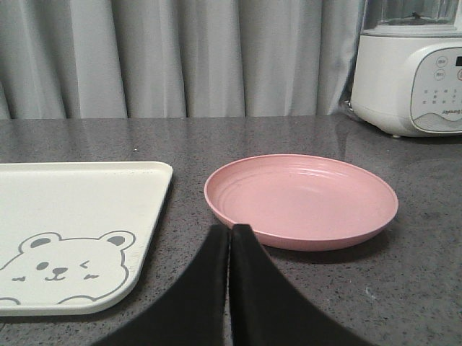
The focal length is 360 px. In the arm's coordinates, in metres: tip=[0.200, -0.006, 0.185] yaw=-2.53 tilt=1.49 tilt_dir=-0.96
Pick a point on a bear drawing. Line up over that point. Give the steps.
Bear drawing: pixel (55, 269)
Where the gripper would land: below the image
Error right in the image ~ -0.143 m
Error up in the image ~ 0.136 m
Image right, in the arm's axes = (cos(yaw), sin(yaw)) = (cos(-2.53), sin(-2.53)) = (-0.819, -0.574)
Image up, in the arm's axes = (-sin(yaw), cos(yaw)) = (0.574, -0.819)
Move = error right * image right + error up * image up = -0.143 * (-0.819, -0.574) + 0.136 * (0.574, -0.819) = (0.195, -0.029) m
Target = tip + move = (0.200, -0.006) + (0.195, -0.029) = (0.395, -0.035) m
Length of the move = sqrt(0.195**2 + (-0.029)**2) = 0.197 m
Lined up before the move (within 0.02 m)? 0.197 >= 0.02, so no
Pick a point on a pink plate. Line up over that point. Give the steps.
Pink plate: pixel (302, 202)
Where the gripper would land: below the image
Error right in the image ~ 0.082 m
Error up in the image ~ 0.241 m
Image right, in the arm's axes = (cos(yaw), sin(yaw)) = (cos(-2.53), sin(-2.53)) = (-0.819, -0.574)
Image up, in the arm's axes = (-sin(yaw), cos(yaw)) = (0.574, -0.819)
Move = error right * image right + error up * image up = 0.082 * (-0.819, -0.574) + 0.241 * (0.574, -0.819) = (0.071, -0.244) m
Target = tip + move = (0.200, -0.006) + (0.071, -0.244) = (0.271, -0.250) m
Length of the move = sqrt(0.071**2 + (-0.244)**2) = 0.254 m
Lined up before the move (within 0.02 m)? 0.254 >= 0.02, so no
